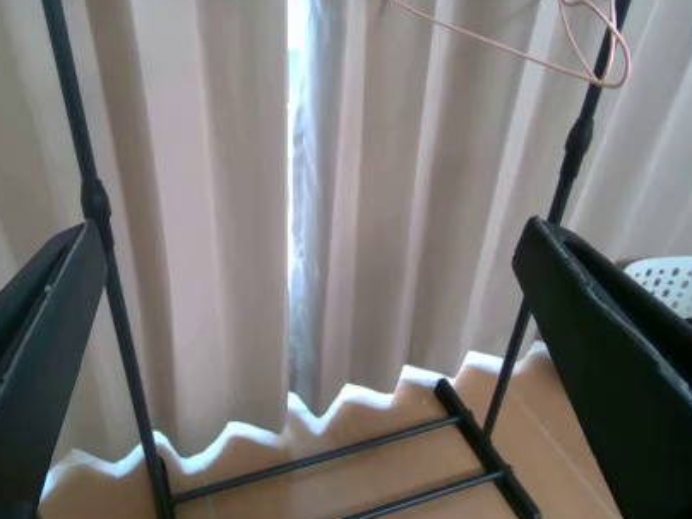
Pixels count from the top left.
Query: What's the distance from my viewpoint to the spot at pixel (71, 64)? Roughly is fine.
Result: 554 mm
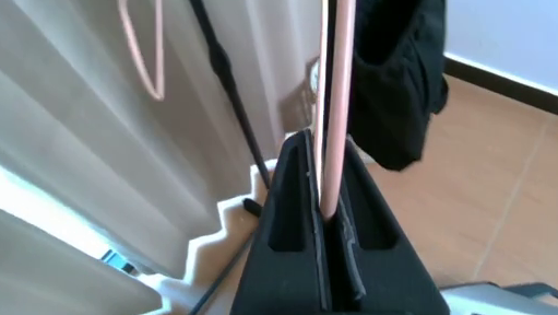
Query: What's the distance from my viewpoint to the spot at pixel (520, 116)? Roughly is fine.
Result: 1402 mm
